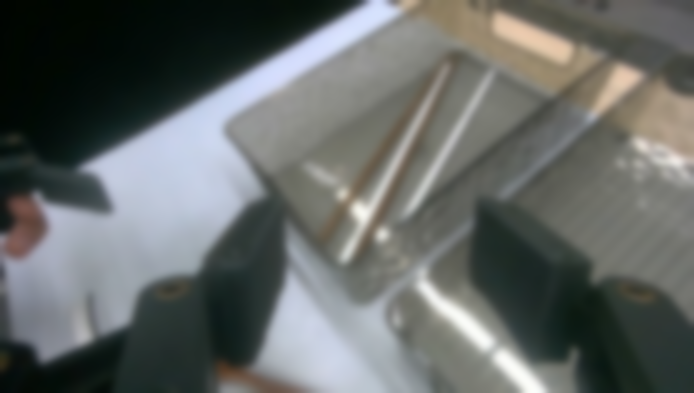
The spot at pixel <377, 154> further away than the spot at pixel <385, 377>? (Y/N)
Y
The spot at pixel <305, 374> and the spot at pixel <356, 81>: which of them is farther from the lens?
spot at pixel <356, 81>
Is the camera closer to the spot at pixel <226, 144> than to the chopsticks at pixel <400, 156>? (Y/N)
N
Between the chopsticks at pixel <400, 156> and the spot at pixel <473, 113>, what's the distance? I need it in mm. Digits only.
84
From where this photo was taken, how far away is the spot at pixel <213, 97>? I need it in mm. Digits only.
411
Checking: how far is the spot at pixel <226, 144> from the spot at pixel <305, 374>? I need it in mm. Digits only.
234
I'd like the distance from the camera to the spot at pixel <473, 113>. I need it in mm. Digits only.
329
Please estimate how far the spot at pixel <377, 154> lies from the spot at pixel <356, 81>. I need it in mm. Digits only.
71
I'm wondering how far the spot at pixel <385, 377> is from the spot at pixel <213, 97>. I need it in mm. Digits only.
346
